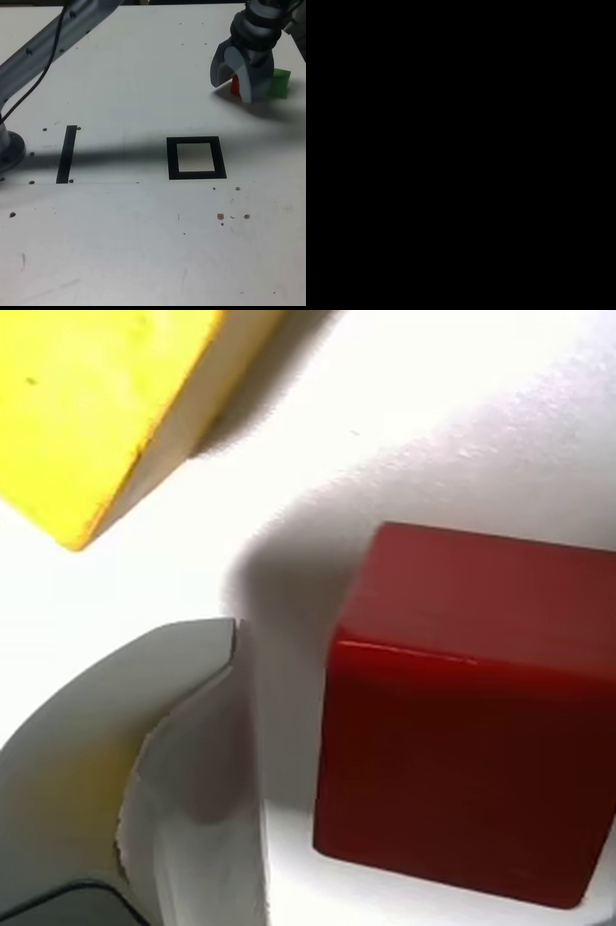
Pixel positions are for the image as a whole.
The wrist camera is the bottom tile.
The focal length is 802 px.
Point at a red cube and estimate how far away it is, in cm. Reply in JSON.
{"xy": [485, 712], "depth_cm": 9.9}
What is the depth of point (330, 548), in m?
0.14
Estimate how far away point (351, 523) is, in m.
0.14
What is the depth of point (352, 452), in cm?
12.8
